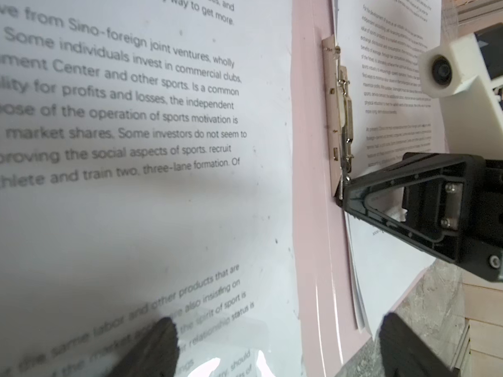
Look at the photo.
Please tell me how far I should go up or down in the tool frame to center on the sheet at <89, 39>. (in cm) up 8.3
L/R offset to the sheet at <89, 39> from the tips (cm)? left 5.4
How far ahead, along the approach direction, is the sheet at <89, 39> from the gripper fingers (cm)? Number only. 2.8
